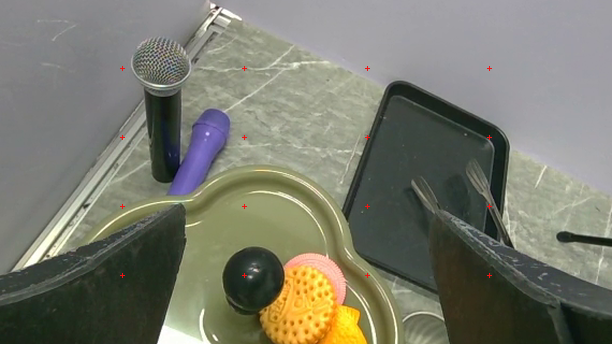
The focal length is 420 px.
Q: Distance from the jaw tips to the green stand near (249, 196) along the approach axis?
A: Looks like 8.8cm.
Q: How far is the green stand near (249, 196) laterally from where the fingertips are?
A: Maybe 4.6cm to the left.
